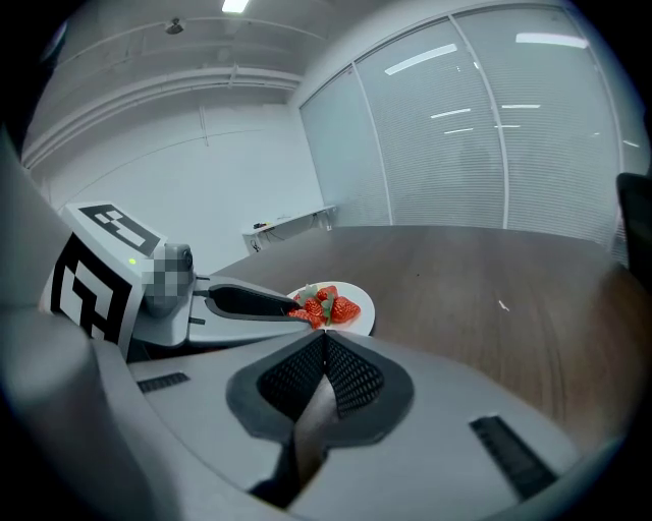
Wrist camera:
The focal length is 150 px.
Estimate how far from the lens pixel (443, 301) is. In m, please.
0.175
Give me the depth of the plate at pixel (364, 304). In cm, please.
19.4
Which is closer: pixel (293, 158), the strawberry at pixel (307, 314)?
strawberry at pixel (307, 314)
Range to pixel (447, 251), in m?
0.284
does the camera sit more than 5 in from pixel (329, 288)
yep
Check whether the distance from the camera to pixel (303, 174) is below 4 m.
yep
